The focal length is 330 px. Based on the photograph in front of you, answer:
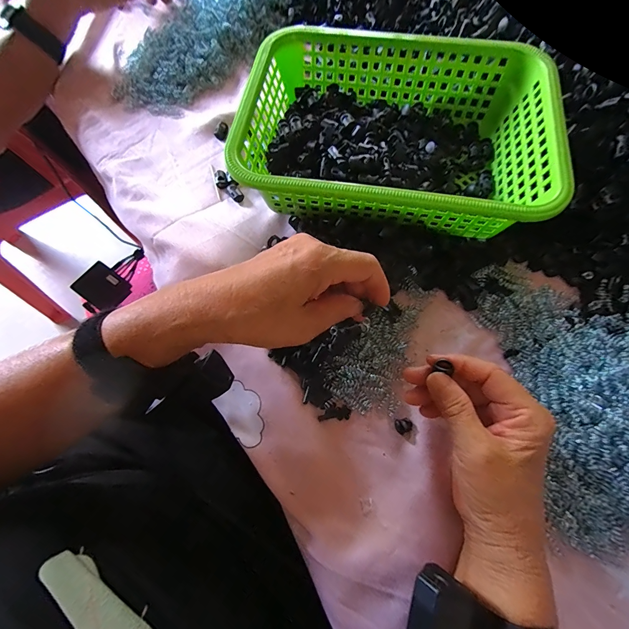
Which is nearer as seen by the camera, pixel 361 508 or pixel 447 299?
pixel 361 508

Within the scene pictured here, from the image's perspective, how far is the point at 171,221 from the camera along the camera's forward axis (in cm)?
35.5

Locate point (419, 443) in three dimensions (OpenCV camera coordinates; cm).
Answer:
(9.1, 11.1, 28.1)

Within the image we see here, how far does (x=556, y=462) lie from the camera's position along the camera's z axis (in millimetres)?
267

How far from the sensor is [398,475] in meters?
0.274

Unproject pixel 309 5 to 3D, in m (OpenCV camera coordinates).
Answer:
(-0.007, -0.448, 0.475)

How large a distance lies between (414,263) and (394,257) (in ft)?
0.071

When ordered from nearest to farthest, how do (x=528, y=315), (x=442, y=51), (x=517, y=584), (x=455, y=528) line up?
1. (x=517, y=584)
2. (x=455, y=528)
3. (x=528, y=315)
4. (x=442, y=51)

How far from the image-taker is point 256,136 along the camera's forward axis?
32.9 cm

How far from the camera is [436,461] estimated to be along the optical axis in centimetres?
27.3

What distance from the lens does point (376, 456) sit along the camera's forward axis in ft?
0.924

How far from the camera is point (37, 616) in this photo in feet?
0.518

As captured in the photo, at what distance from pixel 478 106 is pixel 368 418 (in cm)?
37.7

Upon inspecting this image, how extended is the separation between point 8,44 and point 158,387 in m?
0.473

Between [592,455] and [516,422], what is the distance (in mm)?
104

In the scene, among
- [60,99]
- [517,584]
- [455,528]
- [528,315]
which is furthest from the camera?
[60,99]

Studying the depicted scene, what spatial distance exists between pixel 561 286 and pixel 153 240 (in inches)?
16.87

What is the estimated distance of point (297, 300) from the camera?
204mm

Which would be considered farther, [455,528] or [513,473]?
[455,528]

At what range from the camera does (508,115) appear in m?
0.368

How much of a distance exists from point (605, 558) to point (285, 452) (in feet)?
0.847

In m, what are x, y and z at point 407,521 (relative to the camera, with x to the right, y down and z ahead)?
(0.073, 0.161, 0.255)

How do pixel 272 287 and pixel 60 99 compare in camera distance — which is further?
pixel 60 99
